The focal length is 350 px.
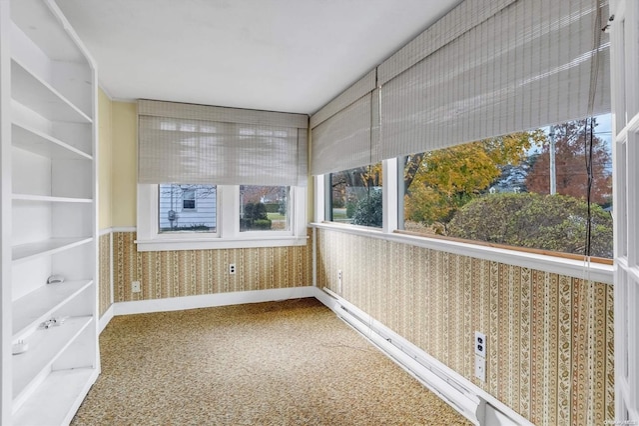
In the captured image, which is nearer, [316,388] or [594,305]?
[594,305]

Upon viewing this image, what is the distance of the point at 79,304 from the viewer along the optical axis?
7.47 ft

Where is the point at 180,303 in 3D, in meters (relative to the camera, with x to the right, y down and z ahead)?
(-1.53, 0.99, 3.80)

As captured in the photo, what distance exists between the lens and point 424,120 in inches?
87.0

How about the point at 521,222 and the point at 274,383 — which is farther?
the point at 274,383

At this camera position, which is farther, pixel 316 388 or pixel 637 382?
pixel 316 388

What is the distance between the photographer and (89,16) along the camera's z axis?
200 centimetres

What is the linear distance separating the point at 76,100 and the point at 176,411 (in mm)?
2050

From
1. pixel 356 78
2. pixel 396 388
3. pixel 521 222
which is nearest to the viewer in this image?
pixel 521 222

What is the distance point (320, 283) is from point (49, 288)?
104 inches

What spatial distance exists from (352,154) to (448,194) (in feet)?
3.68

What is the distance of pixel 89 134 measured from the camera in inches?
89.9

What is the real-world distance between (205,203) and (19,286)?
2103 millimetres

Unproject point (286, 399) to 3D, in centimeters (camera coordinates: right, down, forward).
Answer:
(-20, 112, 208)

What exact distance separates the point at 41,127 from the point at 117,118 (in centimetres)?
158

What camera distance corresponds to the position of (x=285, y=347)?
282 centimetres

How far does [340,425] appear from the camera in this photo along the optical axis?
72.4 inches

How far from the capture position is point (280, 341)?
2936 mm

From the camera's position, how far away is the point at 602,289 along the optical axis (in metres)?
1.35

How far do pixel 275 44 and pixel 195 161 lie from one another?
185cm

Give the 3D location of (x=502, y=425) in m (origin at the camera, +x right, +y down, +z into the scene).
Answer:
(0.94, 1.09, 1.78)

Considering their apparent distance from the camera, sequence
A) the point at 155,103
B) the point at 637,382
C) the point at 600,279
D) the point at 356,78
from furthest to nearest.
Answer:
the point at 155,103
the point at 356,78
the point at 600,279
the point at 637,382

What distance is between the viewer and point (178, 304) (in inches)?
149
